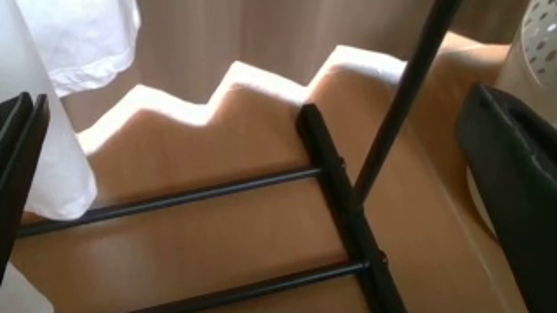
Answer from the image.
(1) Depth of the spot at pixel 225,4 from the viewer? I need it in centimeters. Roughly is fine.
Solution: That's 82cm.
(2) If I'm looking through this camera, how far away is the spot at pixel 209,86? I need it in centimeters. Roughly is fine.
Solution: About 94cm from the camera.
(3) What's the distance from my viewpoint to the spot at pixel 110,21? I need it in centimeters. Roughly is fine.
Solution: It's roughly 53cm from the lens.
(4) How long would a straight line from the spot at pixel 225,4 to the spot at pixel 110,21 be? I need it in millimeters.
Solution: Best guess: 314mm.
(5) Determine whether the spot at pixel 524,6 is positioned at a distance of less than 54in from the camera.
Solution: Yes.
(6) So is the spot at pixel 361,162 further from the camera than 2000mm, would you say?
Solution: No.
